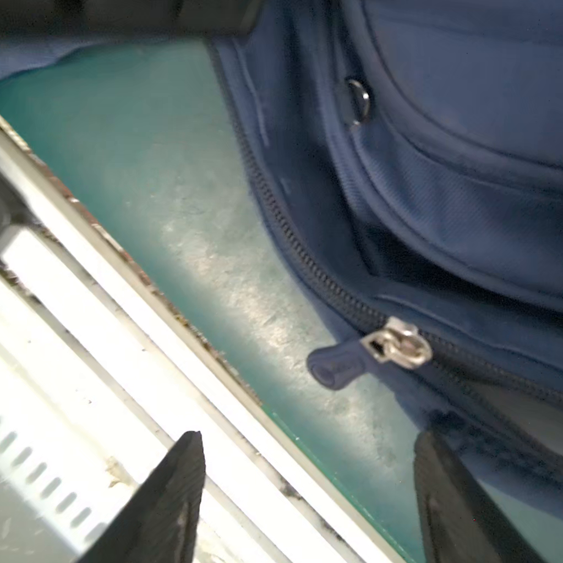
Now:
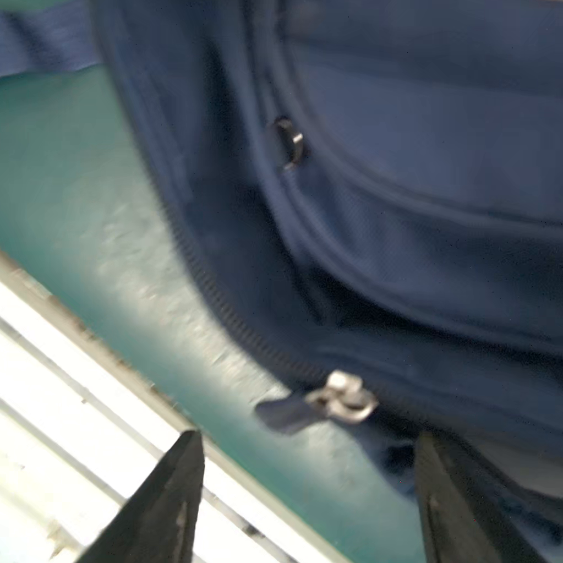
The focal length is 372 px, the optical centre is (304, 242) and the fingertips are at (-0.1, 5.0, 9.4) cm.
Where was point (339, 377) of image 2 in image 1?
[396, 322]
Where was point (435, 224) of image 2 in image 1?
[498, 184]
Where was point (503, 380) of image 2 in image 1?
[556, 349]
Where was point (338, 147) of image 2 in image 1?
[409, 99]
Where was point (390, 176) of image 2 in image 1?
[460, 129]
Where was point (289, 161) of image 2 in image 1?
[356, 119]
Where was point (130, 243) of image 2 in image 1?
[196, 204]
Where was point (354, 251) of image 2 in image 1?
[413, 210]
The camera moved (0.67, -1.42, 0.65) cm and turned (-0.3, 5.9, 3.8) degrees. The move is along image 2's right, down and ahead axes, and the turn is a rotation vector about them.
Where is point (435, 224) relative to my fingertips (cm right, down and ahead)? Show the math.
In image 1: (498, 184)
Lens distortion: small
With the camera's turn undone = (498, 184) rotated by (0.3, -5.9, -3.8) degrees = (448, 174)
Disparity in y = 174 - 224 = -50 px
Pixels from centre = 174 - 242 = -68 px
Depth = (focal length × move down - pixels from centre × move ahead) / disparity = (372 × (-1.42) - (-68) × 0.65) / (-50) = (-528.24 - (-44.2)) / (-50) = -484.04 / (-50) = 9.7 cm
Right of the camera = (x - centre x) × depth / focal length = (435 - 304) × 9.7 / 372 = 3.4 cm
Down from the camera = (y - centre y) × depth / focal length = (224 - 242) × 9.7 / 372 = -0.5 cm
Offset = (right, down, depth) - fingertips = (3.4, -0.5, 9.7) - (-0.1, 5.0, 9.4) = (3.5, -5.5, 0.3) cm
If I closed now, would that point be between the fingertips? no
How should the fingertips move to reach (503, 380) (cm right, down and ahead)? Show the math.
In image 1: (556, 349)
Lens distortion: small
With the camera's turn undone = (556, 349) rotated by (0.3, -5.9, -3.8) degrees = (509, 326)
Disparity in y = 326 - 380 = -54 px
Pixels from centre = 326 - 242 = 84 px
Depth = (focal length × move down - pixels from centre × move ahead) / disparity = (372 × (-1.42) - 84 × 0.65) / (-54) = (-528.24 - 54.6) / (-54) = -582.84 / (-54) = 10.8 cm
Right of the camera ≈ 5.8 cm
Down from the camera ≈ 3.8 cm
Offset = (right, down, depth) - fingertips = (5.8, 3.8, 10.8) - (-0.1, 5.0, 9.4) = (5.9, -1.2, 1.4) cm
If I closed now, would that point be between the fingertips? no
